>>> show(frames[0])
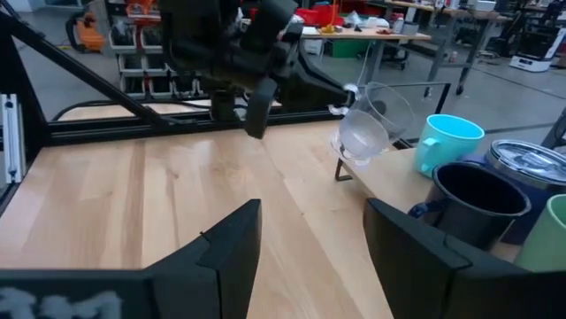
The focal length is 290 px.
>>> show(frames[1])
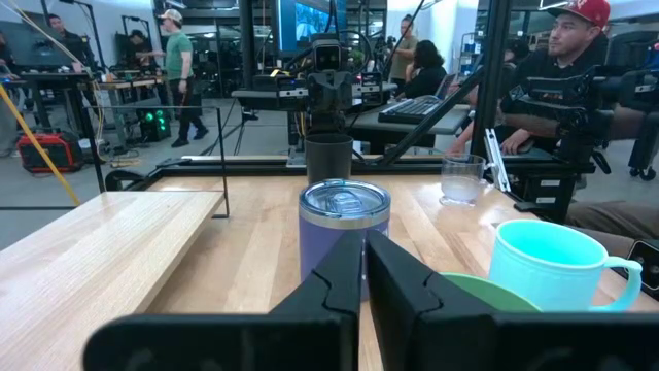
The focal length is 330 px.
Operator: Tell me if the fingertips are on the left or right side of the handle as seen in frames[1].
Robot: Left
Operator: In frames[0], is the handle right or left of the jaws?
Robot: Right
